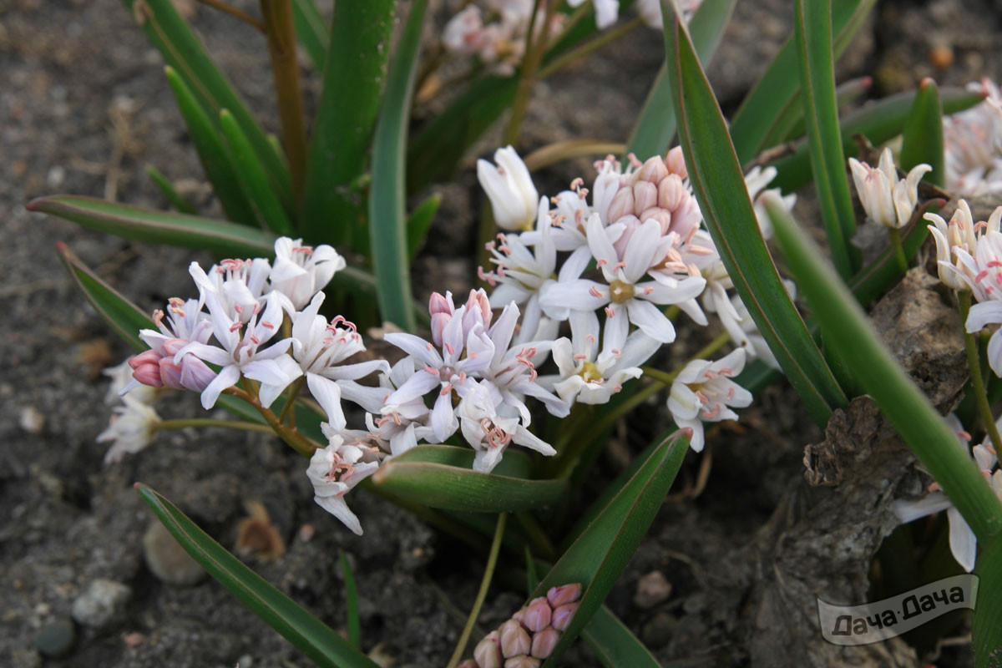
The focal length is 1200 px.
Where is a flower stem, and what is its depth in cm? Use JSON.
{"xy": [212, 423], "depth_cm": 25.4}
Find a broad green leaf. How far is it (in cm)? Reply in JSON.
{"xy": [870, 129], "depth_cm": 30.5}
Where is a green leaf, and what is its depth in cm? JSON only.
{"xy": [741, 227], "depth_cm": 23.0}
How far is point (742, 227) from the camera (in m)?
0.230
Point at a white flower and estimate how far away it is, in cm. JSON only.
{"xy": [707, 393], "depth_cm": 24.3}
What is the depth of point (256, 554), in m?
0.299
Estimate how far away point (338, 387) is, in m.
0.228
